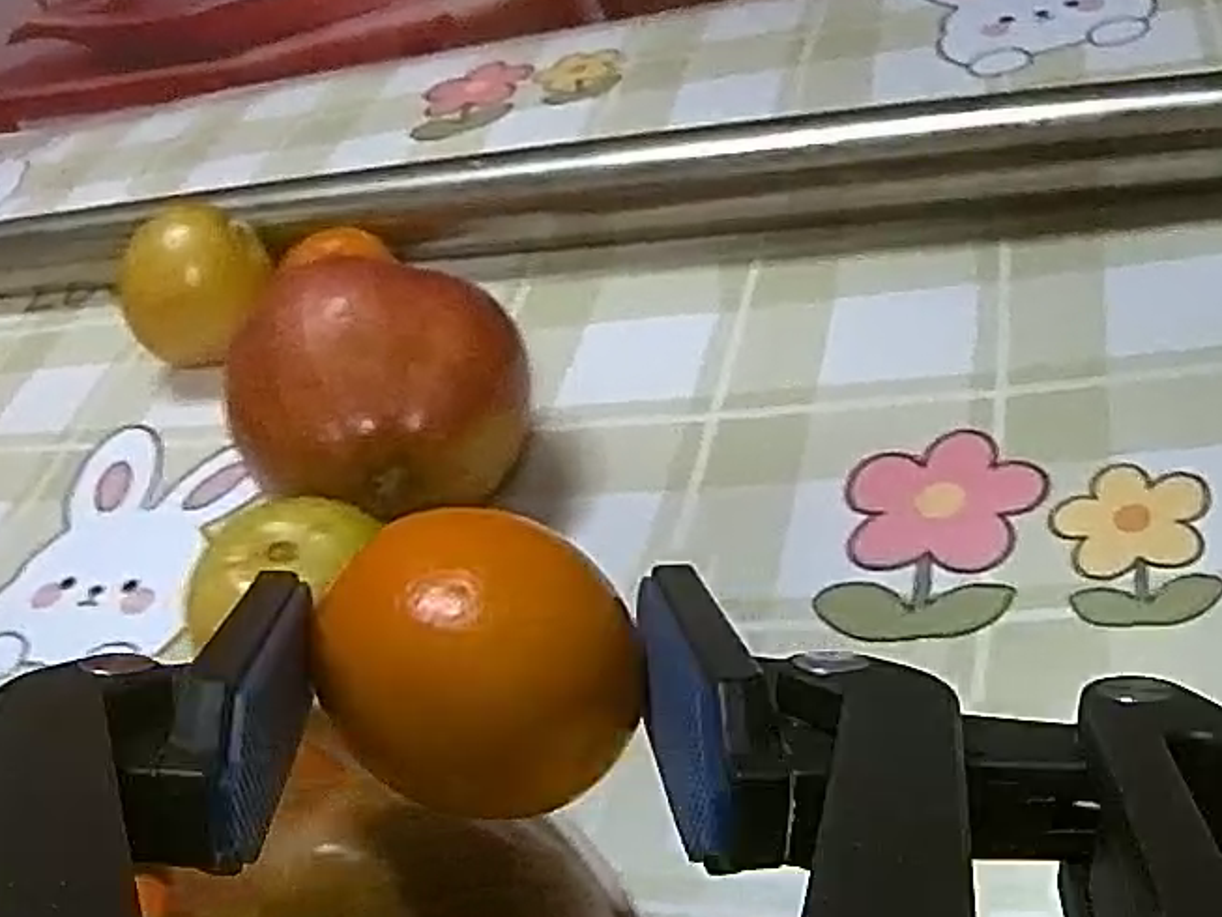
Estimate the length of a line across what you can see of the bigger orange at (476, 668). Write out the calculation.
True span ~ 3.0 cm
Opposite edges: (371, 773), (587, 558)
Apparent span = sqrt((587 - 371)**2 + (773 - 558)**2) = 305 px
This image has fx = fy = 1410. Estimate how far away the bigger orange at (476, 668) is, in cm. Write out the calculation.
Depth = focal length * true span / apparent span = 1410 * 3.0 / 305 = 13.9 cm
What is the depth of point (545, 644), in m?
0.13
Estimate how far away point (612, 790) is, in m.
0.24
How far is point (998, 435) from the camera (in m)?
0.28
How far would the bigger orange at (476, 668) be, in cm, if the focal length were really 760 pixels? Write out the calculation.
Depth = focal length * true span / apparent span = 760 * 3.0 / 305 = 7.5 cm
